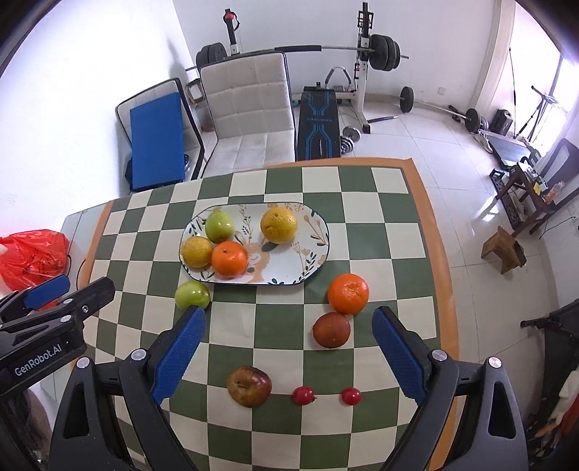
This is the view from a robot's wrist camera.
**Question:** How wide do my fingers need to spread to hold the dark red fruit?
**Answer:** About 0.055 meters.

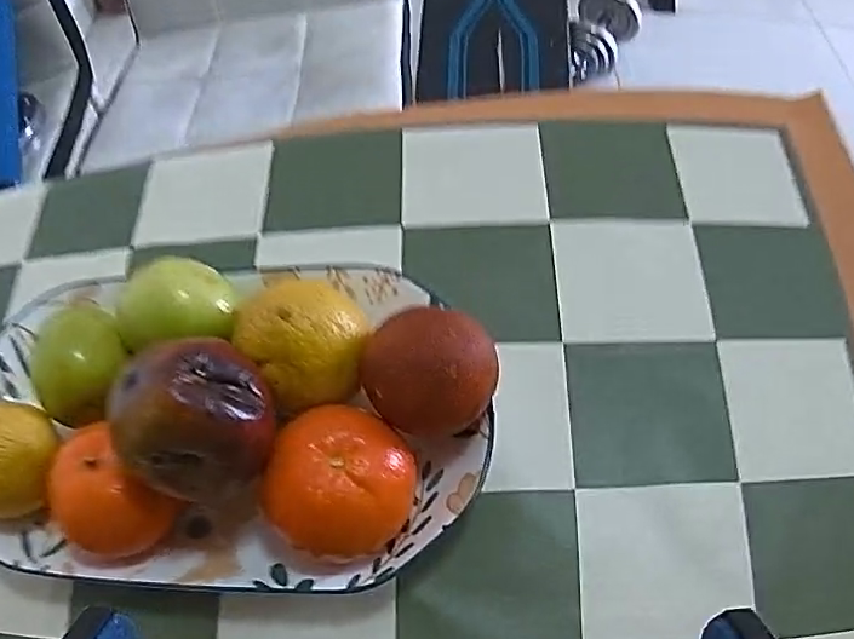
**Question:** How wide do my fingers need to spread to hold the bruised brown fruit?
**Answer:** About 0.062 meters.

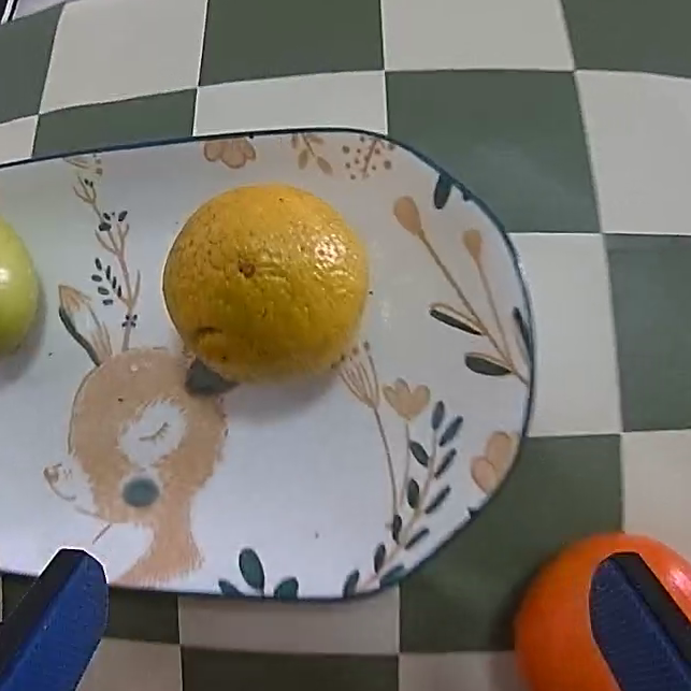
**Question:** How wide do my fingers need to spread to hold the large yellow orange?
**Answer:** About 0.061 meters.

